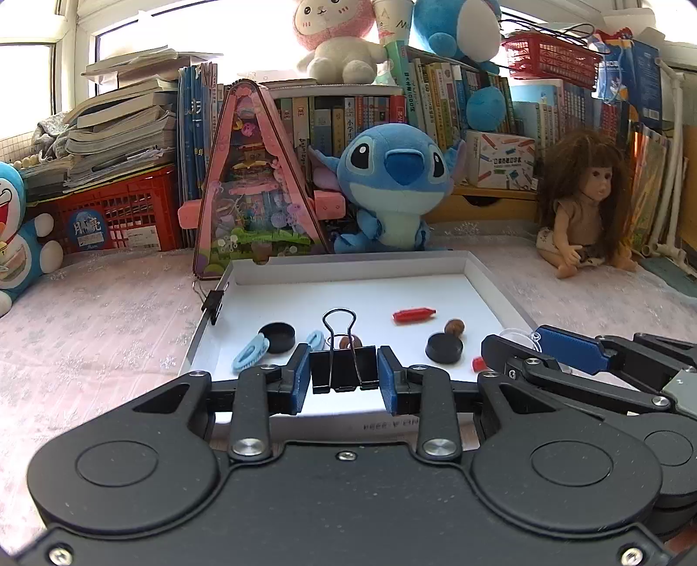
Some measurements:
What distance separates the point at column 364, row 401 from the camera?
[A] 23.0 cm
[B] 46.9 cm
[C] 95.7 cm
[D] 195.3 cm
A
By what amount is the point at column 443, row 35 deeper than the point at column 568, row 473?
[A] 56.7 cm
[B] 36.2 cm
B
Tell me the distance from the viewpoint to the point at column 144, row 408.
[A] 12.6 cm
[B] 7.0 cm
B
